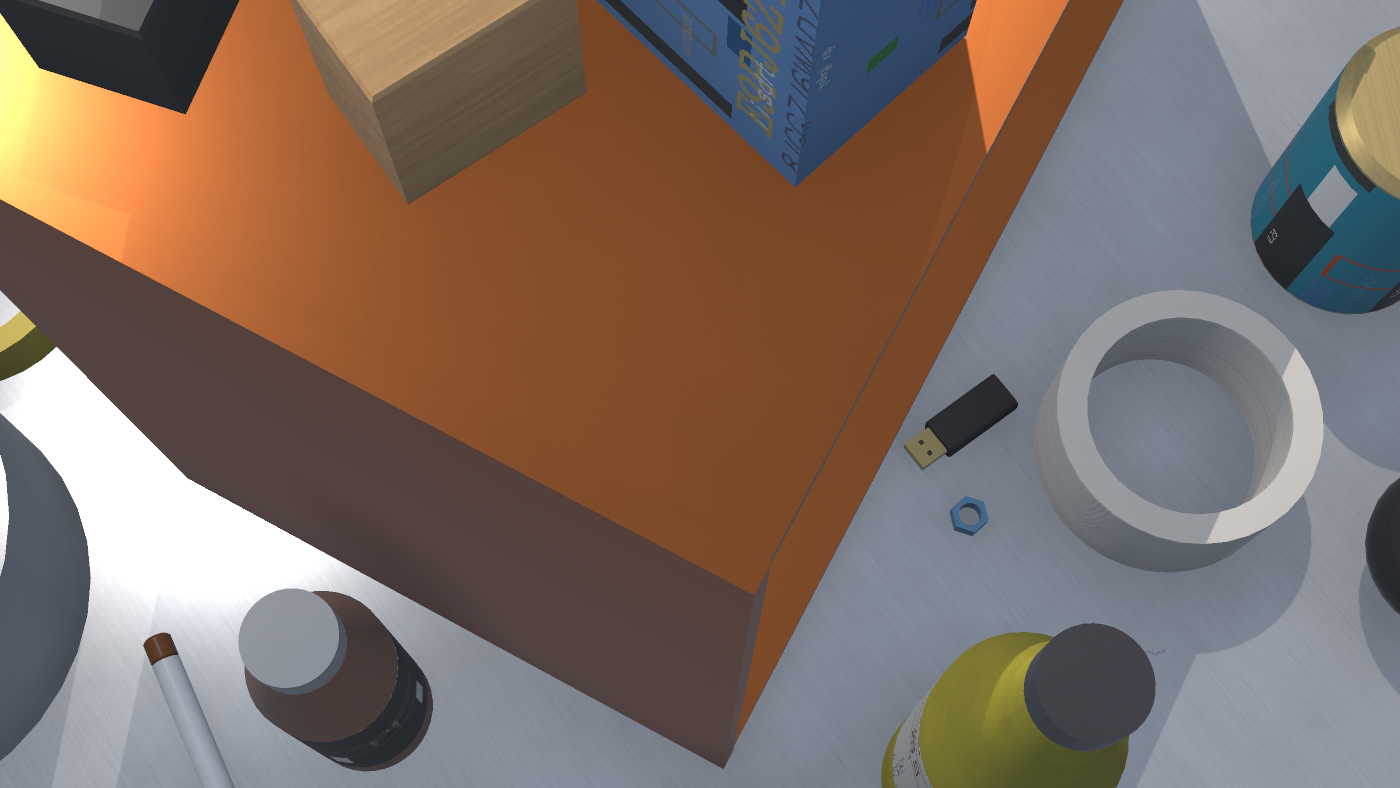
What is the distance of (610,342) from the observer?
0.385 metres

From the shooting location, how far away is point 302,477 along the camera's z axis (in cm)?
54.3

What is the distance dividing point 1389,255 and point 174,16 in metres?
0.466

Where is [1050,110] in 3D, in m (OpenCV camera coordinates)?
(0.145, -0.117, 0.748)

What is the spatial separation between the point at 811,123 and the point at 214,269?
0.132 metres

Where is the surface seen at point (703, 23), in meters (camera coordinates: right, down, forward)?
(0.001, -0.076, 0.370)

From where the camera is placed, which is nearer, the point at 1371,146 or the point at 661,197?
the point at 661,197

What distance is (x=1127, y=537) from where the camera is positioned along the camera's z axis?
2.183 feet

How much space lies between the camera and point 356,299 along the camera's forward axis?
388mm

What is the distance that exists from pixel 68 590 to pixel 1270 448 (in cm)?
45.4

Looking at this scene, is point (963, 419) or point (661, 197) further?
point (963, 419)

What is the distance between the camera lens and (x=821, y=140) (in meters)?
0.384

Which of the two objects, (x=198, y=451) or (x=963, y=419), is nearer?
(x=198, y=451)

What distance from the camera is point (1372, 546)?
26.17 inches

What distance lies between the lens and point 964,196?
39.7cm

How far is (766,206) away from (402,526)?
0.612ft

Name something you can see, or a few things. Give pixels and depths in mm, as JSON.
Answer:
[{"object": "bottle", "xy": [1027, 714], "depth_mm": 470}, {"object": "plug", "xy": [962, 422], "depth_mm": 704}]

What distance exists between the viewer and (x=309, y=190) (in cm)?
39.6
